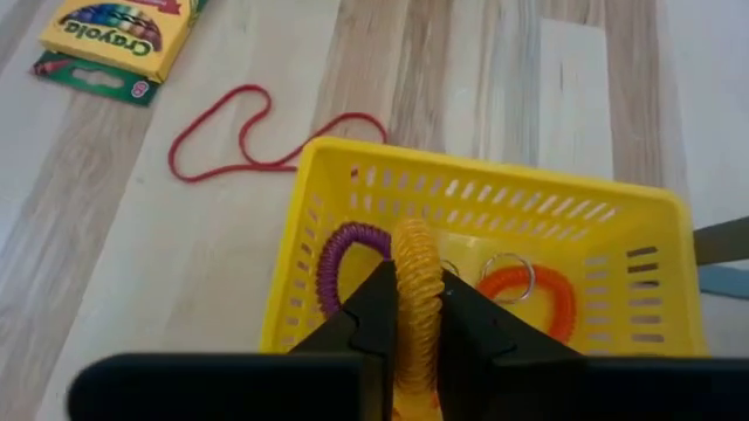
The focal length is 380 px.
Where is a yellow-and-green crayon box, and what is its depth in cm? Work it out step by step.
Position in the image: (125, 34)
Endpoints: (41, 41), (183, 41)
Apparent size = 183 - 41 = 142 px
Actual size ≈ 7.6 cm
Depth = focal length × actual size / apparent size = 380 × 7.6 / 142 = 20.3 cm
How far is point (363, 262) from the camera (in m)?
0.17
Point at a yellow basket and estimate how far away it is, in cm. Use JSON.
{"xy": [604, 229], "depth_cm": 17.1}
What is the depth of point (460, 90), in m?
0.23
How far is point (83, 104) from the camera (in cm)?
21.1
